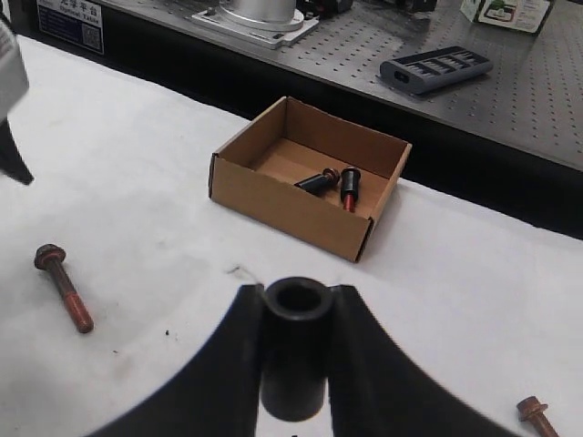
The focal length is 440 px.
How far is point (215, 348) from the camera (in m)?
0.083
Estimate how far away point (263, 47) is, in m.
0.590
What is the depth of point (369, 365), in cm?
8.0
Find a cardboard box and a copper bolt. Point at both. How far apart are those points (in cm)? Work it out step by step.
Cardboard box: pixel (294, 140), depth ~ 52.3 cm
Copper bolt: pixel (49, 259), depth ~ 31.6 cm
Offset in the image plane ~ 20.5 cm
Depth offset = 52.3 - 31.6 = 20.7 cm
Total distance = sqrt(offset in the image plane**2 + depth offset**2) = sqrt(20.5**2 + 20.7**2) = 29.1 cm
